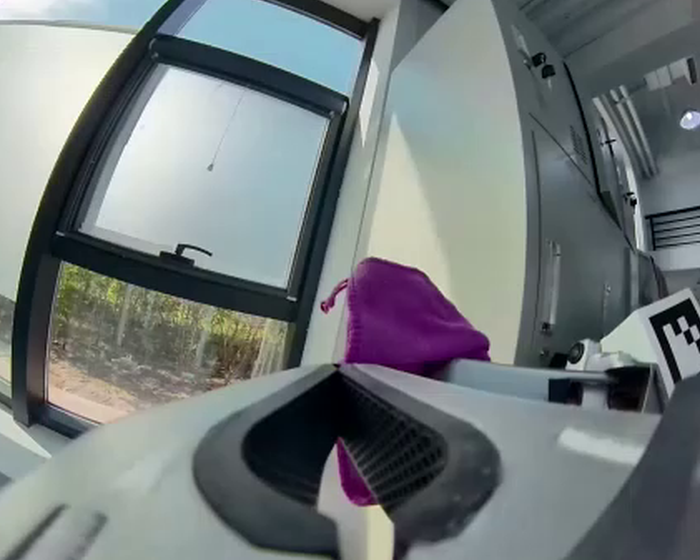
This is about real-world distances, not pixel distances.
- d(the point at column 142, row 135, the point at column 243, row 22): 73.6 cm
- 3D distance between the point at column 207, row 152 and the point at column 256, row 143: 18.9 cm
- farther from camera (the point at column 305, row 152 vs the point at column 376, row 462): the point at column 305, row 152
- the point at column 142, row 135 z distance from camera: 62.9 cm
